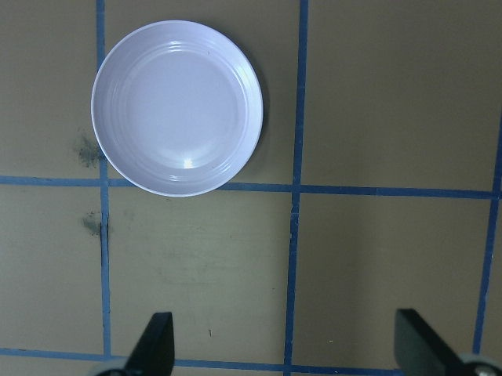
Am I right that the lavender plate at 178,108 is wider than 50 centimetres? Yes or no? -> No
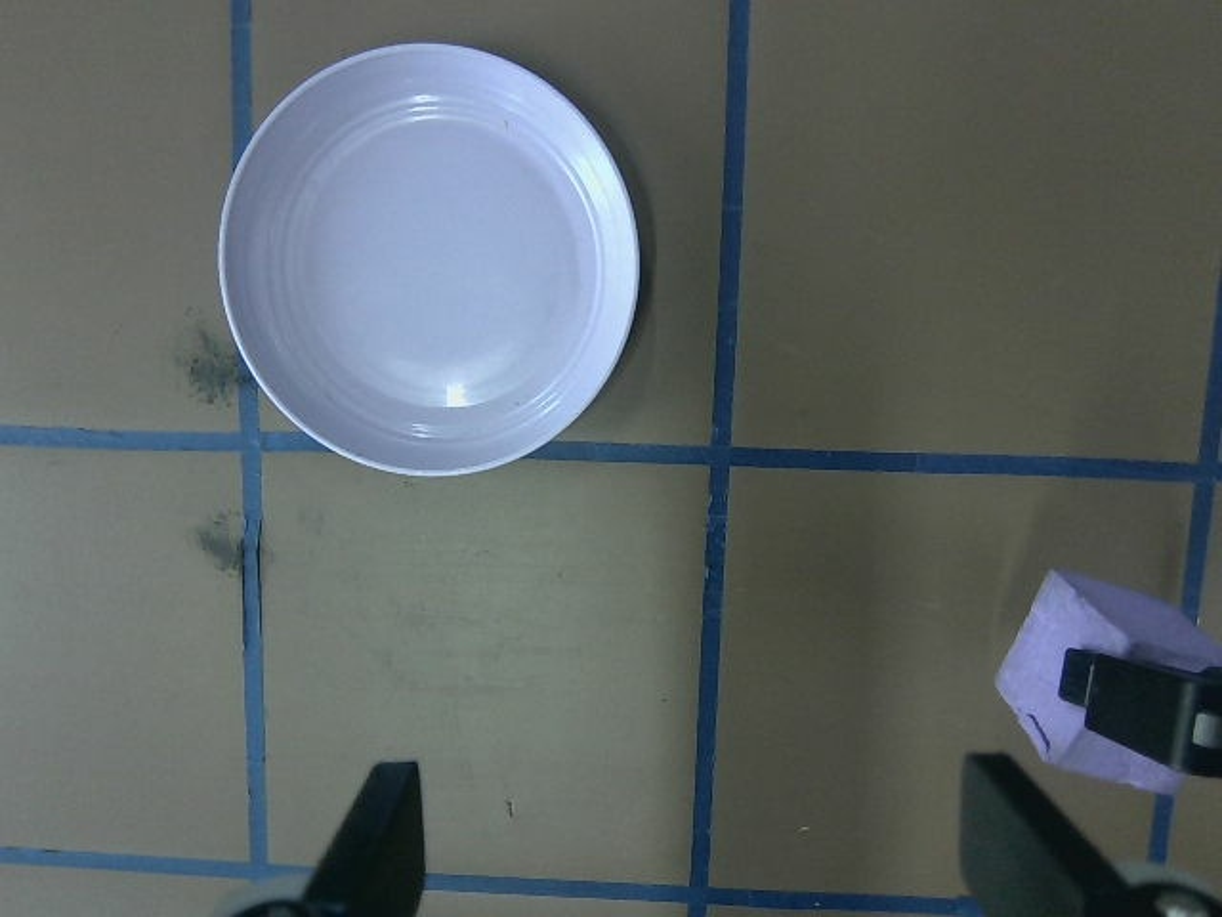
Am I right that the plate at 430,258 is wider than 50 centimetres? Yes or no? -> No
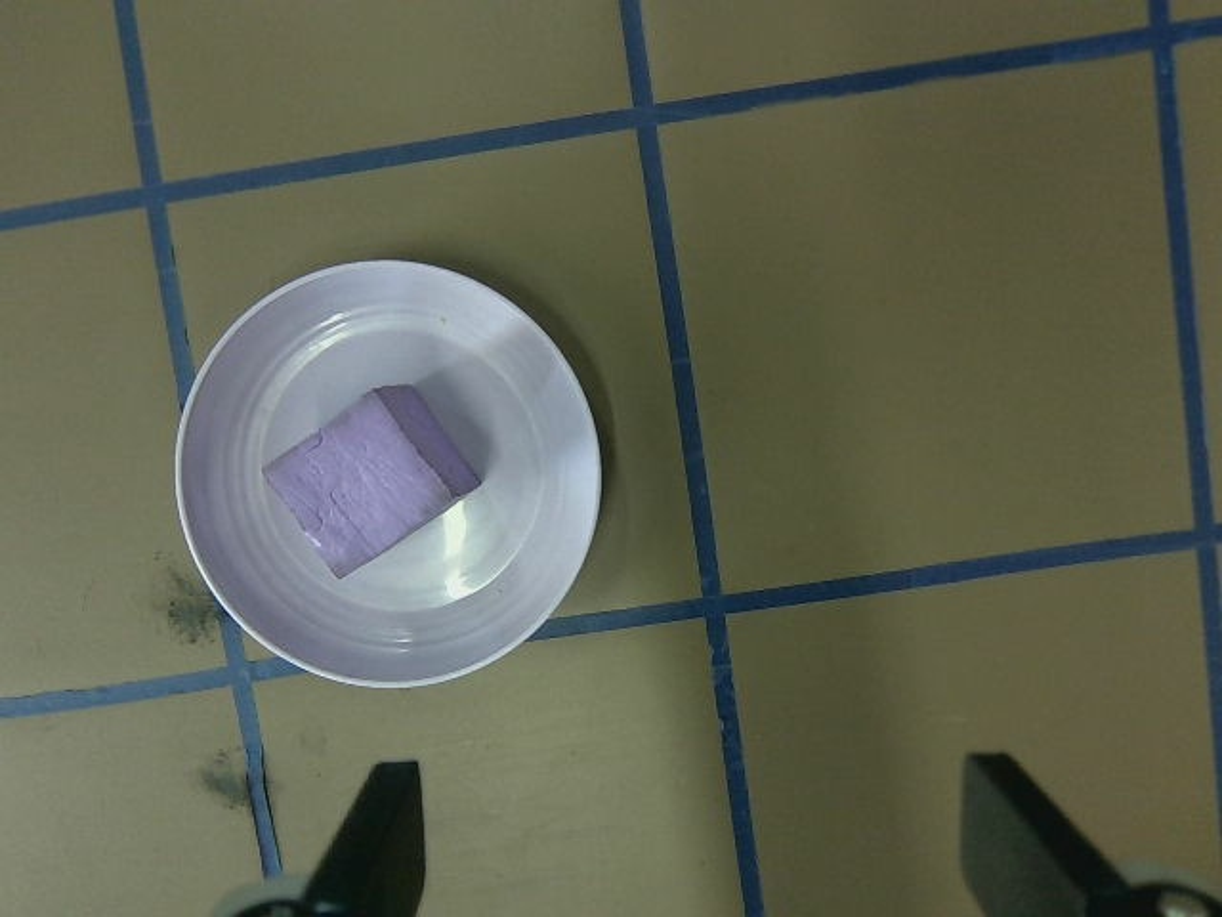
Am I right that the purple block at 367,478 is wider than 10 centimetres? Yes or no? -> No
